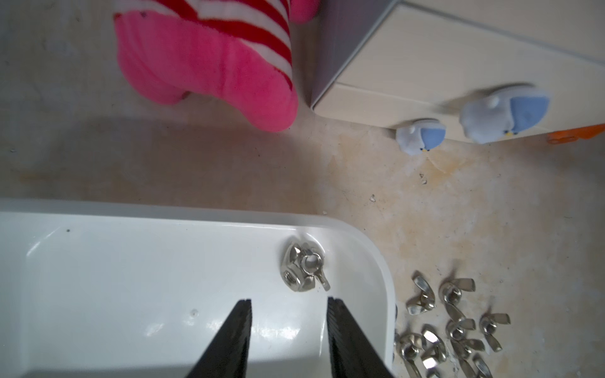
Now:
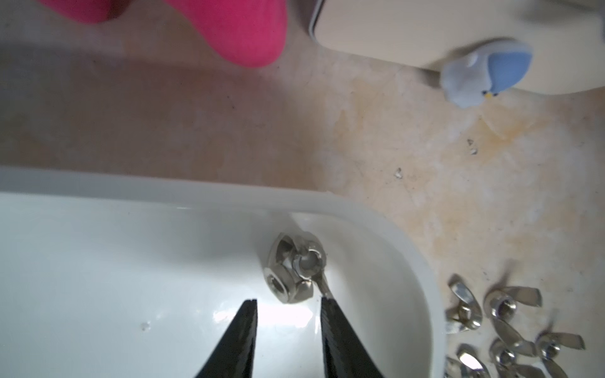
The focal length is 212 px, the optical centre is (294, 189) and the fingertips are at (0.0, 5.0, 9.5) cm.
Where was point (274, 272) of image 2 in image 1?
[289, 268]
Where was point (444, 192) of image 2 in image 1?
[405, 211]
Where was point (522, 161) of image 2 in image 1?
[458, 188]
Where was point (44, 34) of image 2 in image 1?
[136, 111]
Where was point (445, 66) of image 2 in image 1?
[398, 129]
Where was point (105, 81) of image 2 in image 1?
[173, 139]
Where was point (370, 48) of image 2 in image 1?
[350, 119]
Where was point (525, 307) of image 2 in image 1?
[467, 294]
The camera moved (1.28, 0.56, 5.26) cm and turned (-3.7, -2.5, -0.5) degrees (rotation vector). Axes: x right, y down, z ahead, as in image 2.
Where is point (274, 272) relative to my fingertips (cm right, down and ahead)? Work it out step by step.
Same point in image 1: (289, 268)
Lens distortion: small
With the camera's turn undone = (289, 268) rotated by (3.7, 2.5, 0.5) degrees = (298, 253)
Shift in x = 298 - 274 = 24 px
Pixels from centre = 298 - 294 = 4 px
Depth = (focal length * move right - pixels from centre * move ahead) / shift = (212 * 1.28 - 4 * 5.26) / 24 = (271.36 - 21.04) / 24 = 250.32 / 24 = 10.4 cm
Right of the camera ~ -1.0 cm
Down from the camera ~ 3.8 cm
Offset = (right, down, depth) - fingertips = (-1.0, 3.8, 10.4) - (0.0, 5.0, 9.5) = (-1.0, -1.2, 0.9) cm
Would the fingertips close on that exact spot? maybe
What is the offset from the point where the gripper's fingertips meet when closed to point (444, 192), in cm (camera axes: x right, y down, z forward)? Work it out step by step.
Same point in image 1: (405, 211)
Lens distortion: small
With the camera's turn undone = (405, 211) rotated by (3.7, 2.5, 0.5) degrees = (416, 199)
Shift in x = 416 - 444 = -28 px
Pixels from centre = 416 - 294 = 122 px
Depth = (focal length * move right - pixels from centre * move ahead) / shift = (212 * 1.28 - 122 * 5.26) / (-28) = (271.36 - 641.72) / (-28) = -370.36 / (-28) = 13.2 cm
Right of the camera = (x - centre x) * depth / focal length = (444 - 294) * 13.2 / 212 = 9.3 cm
Down from the camera = (y - centre y) * depth / focal length = (192 - 189) * 13.2 / 212 = 0.2 cm
Offset = (right, down, depth) - fingertips = (9.3, 0.2, 13.2) - (0.0, 5.0, 9.5) = (9.3, -4.8, 3.7) cm
Would the fingertips close on that exact spot? no
